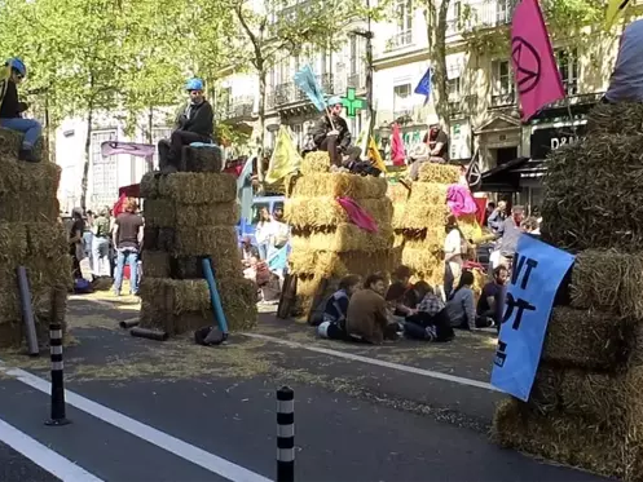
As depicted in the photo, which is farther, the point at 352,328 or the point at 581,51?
the point at 581,51

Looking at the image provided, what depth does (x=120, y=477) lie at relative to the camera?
20.1ft

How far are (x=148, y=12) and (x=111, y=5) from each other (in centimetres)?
134

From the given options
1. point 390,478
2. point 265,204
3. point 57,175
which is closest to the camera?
point 390,478

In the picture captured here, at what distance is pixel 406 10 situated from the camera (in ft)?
133

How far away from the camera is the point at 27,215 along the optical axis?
37.8 feet

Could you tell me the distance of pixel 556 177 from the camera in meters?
6.98

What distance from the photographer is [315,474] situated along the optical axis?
6.29m

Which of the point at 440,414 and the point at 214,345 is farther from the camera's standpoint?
the point at 214,345

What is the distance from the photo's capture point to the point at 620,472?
631cm

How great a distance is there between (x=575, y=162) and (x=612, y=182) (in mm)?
390

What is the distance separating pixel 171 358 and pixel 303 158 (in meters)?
5.93

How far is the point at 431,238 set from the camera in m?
16.5

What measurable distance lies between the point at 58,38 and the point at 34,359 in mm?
20565

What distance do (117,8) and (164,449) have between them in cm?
2768

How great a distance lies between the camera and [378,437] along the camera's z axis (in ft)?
23.9

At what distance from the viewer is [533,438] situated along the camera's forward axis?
6866mm

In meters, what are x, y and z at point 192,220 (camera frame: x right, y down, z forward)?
(-1.98, -0.32, 12.90)

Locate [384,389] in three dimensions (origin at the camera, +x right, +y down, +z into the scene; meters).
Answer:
(0.68, 1.61, 9.19)

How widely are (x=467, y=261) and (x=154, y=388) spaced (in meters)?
9.02

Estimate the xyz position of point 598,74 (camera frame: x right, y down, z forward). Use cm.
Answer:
(1082, -653, 3360)

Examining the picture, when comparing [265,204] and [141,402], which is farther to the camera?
[265,204]

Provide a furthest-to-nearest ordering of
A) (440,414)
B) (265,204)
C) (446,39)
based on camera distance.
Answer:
1. (446,39)
2. (265,204)
3. (440,414)
